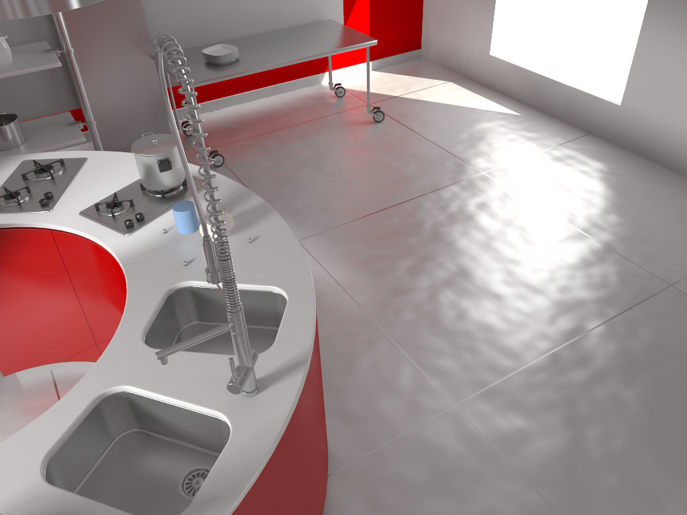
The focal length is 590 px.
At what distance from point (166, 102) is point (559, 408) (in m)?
2.12

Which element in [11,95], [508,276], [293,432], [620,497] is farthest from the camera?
[11,95]

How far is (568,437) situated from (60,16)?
12.4 ft

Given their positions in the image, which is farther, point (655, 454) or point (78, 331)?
point (78, 331)

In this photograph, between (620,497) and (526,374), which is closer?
(620,497)

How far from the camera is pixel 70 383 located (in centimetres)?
281

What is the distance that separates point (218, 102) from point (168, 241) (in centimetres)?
340

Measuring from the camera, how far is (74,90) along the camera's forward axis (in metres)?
4.35

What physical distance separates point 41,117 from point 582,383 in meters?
4.25

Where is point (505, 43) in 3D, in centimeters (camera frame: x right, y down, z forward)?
(147, -193, 538)

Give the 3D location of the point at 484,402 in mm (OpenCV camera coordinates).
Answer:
(625, 643, 2647)

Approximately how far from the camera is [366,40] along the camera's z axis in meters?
4.58

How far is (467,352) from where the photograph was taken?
2.89 meters

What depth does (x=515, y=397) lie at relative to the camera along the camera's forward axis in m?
2.66

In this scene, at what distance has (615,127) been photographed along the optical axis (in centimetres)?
448

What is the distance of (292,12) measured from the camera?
193 inches

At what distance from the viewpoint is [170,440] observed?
1.71m

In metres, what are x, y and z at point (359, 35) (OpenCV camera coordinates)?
(0.12, -1.75, 4.69)

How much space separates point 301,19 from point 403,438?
12.3ft

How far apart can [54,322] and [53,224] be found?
564mm

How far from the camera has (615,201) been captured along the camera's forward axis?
391 centimetres

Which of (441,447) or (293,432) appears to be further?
(441,447)

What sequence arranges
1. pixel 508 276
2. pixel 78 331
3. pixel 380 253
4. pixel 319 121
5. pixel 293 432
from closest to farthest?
1. pixel 293 432
2. pixel 78 331
3. pixel 508 276
4. pixel 380 253
5. pixel 319 121
